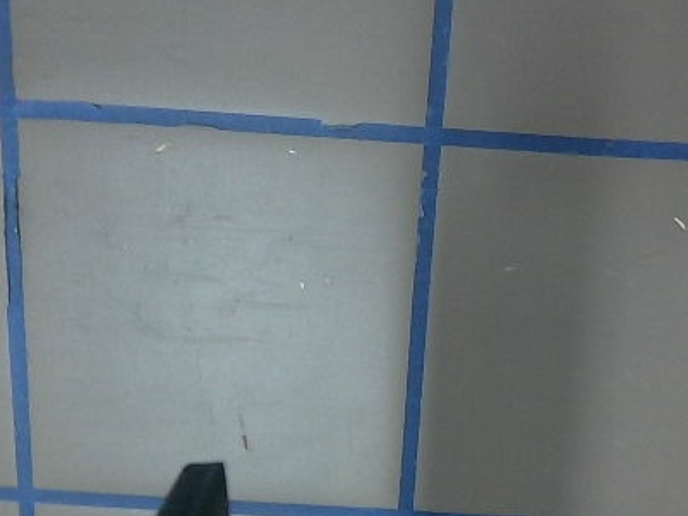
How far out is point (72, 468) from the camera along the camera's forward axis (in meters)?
0.517

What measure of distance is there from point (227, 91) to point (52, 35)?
0.100 metres

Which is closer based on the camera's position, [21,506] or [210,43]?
[210,43]

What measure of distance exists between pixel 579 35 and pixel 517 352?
0.187 meters

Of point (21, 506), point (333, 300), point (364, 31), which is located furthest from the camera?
point (21, 506)

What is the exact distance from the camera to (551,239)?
1.520 feet

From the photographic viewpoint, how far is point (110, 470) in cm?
51.6

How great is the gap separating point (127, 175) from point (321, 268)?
0.123 metres

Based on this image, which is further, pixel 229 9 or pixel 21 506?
pixel 21 506

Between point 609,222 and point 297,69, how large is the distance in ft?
0.653

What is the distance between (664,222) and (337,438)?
238 mm

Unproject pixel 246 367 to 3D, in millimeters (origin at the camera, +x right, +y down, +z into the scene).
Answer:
(-59, 67, 495)

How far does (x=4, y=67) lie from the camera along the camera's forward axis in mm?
467

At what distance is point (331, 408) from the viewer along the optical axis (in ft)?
1.627

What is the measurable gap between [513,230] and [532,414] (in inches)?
4.59

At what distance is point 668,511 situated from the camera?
0.494m

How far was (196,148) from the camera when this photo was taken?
0.468 m

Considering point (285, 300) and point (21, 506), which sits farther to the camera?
point (21, 506)

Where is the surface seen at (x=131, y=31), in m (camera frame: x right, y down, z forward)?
(-0.117, -0.125, 0.457)

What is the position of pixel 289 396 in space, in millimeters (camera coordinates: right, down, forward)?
(-34, 86, 496)

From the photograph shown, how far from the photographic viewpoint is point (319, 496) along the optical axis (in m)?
0.509

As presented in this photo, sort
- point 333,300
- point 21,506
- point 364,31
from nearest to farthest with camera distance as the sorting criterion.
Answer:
point 364,31, point 333,300, point 21,506

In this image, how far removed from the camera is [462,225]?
0.466 meters
